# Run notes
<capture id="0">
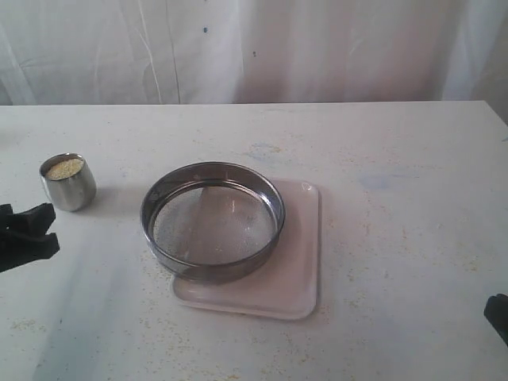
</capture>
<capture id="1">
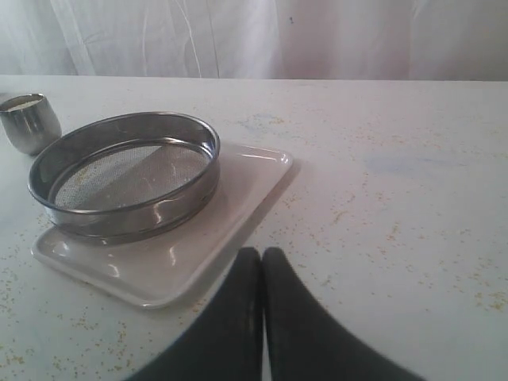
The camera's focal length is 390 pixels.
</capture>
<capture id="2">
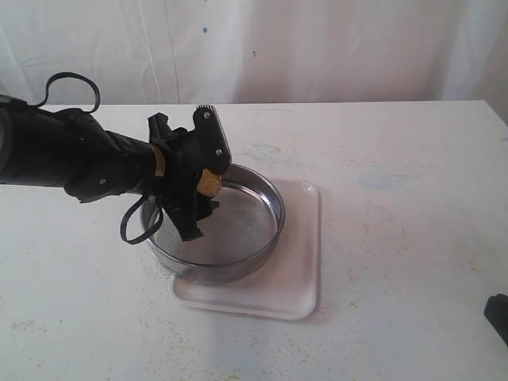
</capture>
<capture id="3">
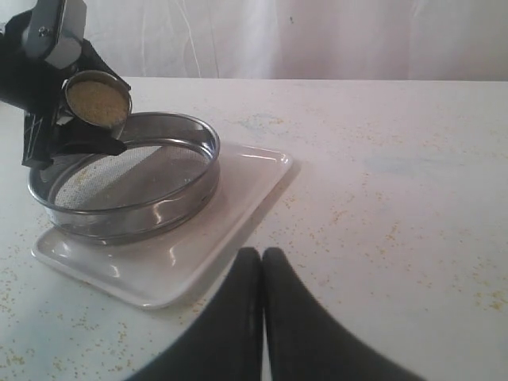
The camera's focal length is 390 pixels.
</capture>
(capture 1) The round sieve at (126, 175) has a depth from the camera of 50 cm.
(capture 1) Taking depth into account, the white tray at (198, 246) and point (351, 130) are 28 cm apart.
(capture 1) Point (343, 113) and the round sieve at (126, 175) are 32 cm apart.
